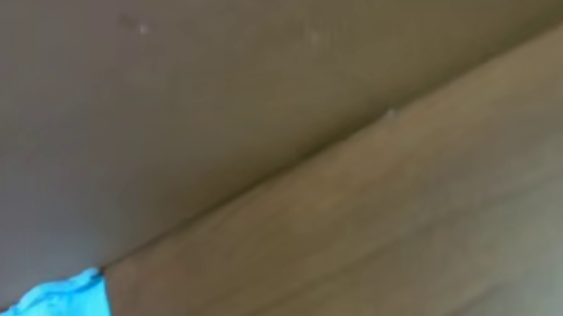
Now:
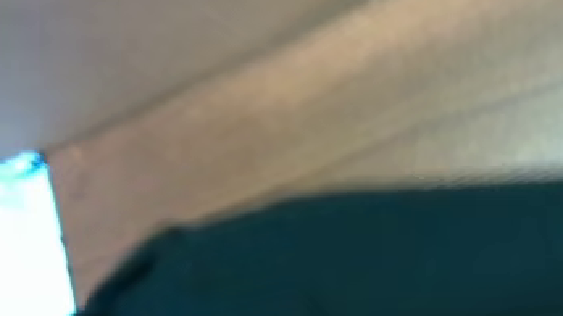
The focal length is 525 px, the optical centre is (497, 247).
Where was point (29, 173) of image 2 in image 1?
[88, 286]
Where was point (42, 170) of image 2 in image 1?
[100, 283]
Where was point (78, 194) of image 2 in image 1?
[130, 303]
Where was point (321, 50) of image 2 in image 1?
[346, 161]
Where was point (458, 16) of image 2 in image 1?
[464, 124]
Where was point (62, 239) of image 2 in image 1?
out of view
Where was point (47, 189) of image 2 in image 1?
[103, 300]
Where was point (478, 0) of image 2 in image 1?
[480, 109]
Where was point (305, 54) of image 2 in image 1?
[332, 165]
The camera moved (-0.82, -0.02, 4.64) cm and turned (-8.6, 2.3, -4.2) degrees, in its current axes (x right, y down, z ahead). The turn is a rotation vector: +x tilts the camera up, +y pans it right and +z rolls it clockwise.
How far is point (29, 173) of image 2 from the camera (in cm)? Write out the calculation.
Match in image 1: (88, 286)
Lens distortion: too large to triangulate
Depth by eye: about 68.5 cm
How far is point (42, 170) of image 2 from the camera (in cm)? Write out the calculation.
Match in image 1: (100, 283)
Lens distortion: too large to triangulate
Depth by eye: about 68.3 cm
